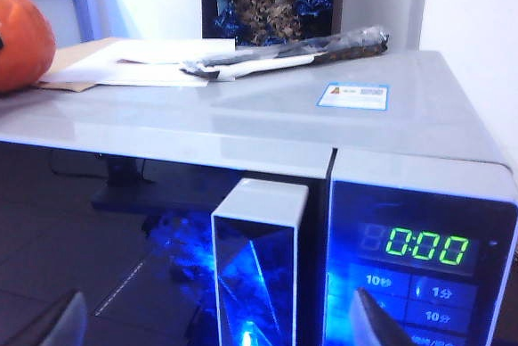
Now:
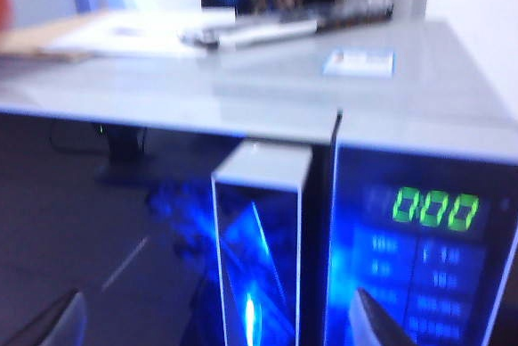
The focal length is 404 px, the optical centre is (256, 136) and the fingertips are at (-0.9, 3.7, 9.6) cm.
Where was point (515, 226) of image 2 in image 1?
[504, 262]
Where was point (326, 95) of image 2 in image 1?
[321, 131]
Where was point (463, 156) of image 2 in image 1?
[453, 193]
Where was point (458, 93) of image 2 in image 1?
[449, 129]
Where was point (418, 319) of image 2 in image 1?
out of view
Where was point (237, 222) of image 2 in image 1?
[234, 258]
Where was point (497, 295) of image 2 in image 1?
[490, 331]
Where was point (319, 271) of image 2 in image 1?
[314, 309]
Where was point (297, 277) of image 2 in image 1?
[293, 313]
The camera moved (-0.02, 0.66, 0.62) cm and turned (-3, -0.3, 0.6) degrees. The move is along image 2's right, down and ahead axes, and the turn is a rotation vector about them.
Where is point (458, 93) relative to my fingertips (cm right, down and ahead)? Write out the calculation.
Match in image 1: (449, 129)
Lens distortion: small
Without the rotation = (449, 129) rotated by (3, 0.3, -0.6) degrees = (452, 106)
Disparity in y = 106 − 93 = 13 px
Pixels from centre = 106 − 136 = -30 px
Depth = (focal length × move down − pixels from centre × move ahead) / disparity = (404 × 0.66 − (-30) × 0.62) / 13 = (266.64 − (-18.6)) / 13 = 285.24 / 13 = 21.9 cm
Right of the camera = (x − centre x) × depth / focal length = (458 − 256) × 21.9 / 404 = 10.9 cm
Down from the camera = (y − centre y) × depth / focal length = (93 − 136) × 21.9 / 404 = -2.3 cm
Offset = (right, down, depth) − fingertips = (10.9, -2.3, 21.9) − (-0.9, 3.7, 9.6) = (11.8, -6.0, 12.3) cm
If I closed now, would that point be between the fingertips? no
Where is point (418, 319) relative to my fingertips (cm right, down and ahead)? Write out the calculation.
Match in image 1: out of view, so can't triangulate
Depth ≈ 20.0 cm
Right of the camera = (x − centre x) × depth / focal length = (418 − 256) × 20.0 / 404 = 8.0 cm
Down from the camera = (y − centre y) × depth / focal length = (319 − 136) × 20.0 / 404 = 9.1 cm
Offset = (right, down, depth) − fingertips = (8.0, 9.1, 20.0) − (-0.9, 3.7, 9.6) = (8.9, 5.4, 10.4) cm
If I closed now, would that point be between the fingertips? no
